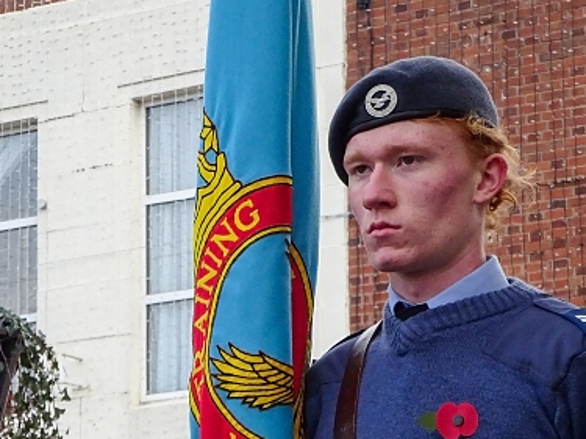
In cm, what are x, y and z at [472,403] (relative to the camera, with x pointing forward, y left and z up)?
(367, -29, -30)

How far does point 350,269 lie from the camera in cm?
1597

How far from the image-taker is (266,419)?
3.90m

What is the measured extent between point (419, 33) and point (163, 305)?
2.80 meters

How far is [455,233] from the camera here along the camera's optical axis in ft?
12.3

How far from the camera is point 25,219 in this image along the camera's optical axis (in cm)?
1753

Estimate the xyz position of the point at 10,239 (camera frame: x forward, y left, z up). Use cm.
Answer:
(1760, 222, -16)

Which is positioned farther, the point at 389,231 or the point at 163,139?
the point at 163,139

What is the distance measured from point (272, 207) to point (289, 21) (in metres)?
0.36

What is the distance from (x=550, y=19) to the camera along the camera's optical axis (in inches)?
626

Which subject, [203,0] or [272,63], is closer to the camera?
[272,63]

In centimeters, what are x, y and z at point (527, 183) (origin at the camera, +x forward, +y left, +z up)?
(390, -40, 6)

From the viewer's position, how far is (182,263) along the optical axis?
1684 centimetres

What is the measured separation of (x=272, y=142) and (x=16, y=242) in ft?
44.9

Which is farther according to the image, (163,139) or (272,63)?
(163,139)

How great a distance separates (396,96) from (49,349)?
222 inches

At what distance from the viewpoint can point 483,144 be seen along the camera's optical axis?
3.79m

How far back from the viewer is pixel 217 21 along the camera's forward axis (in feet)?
13.7

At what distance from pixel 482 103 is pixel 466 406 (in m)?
0.53

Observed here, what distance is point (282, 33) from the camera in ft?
13.5

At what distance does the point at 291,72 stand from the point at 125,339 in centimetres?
1277
